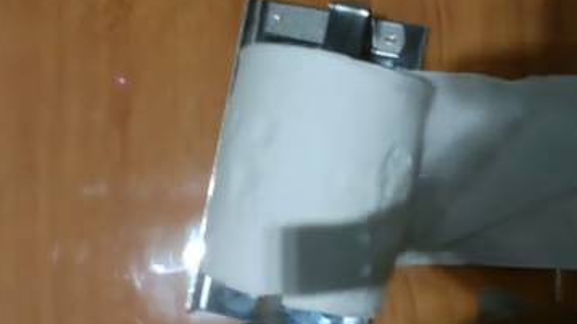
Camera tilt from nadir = 2°
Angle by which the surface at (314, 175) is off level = 1°
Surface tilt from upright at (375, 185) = 54°
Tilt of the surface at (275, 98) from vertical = 61°
